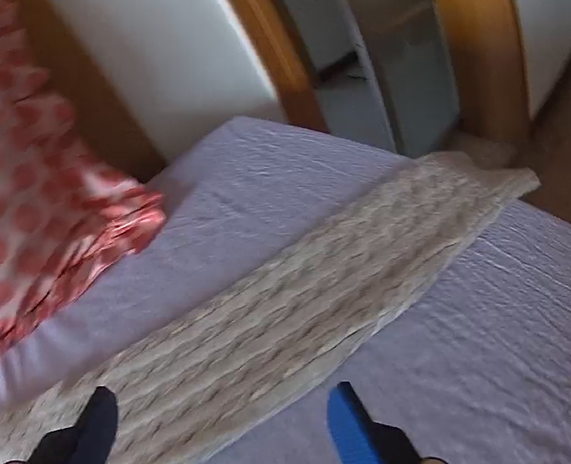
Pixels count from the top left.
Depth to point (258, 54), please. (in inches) 20.2 inches.
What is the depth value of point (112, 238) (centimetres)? 35.5 centimetres.
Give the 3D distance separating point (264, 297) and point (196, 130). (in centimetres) 32.2 centimetres.
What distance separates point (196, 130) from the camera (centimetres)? 49.2 centimetres.
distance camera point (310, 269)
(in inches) 9.4 inches.
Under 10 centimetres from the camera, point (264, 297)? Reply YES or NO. NO.
